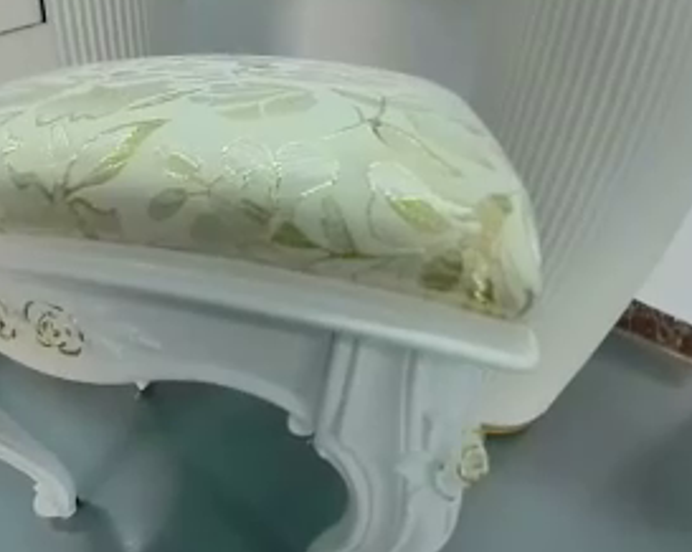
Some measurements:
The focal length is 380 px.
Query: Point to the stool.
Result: <201, 196>
